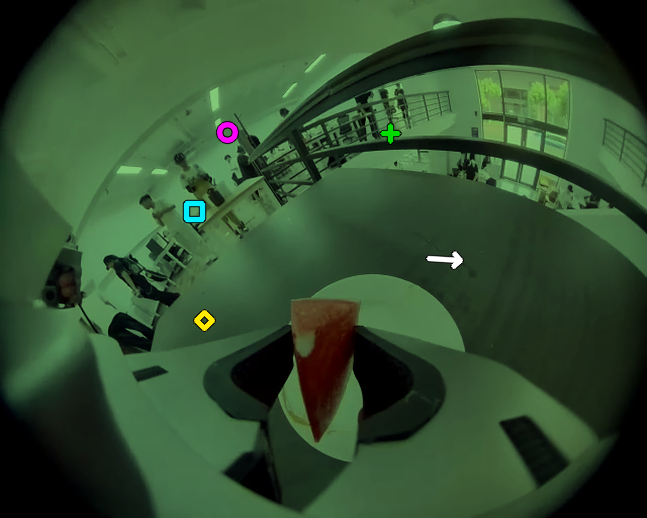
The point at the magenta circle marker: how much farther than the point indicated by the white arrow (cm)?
412 cm

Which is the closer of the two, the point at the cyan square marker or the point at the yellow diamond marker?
the point at the yellow diamond marker

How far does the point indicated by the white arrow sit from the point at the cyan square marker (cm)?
644 cm

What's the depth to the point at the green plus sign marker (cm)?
288 cm

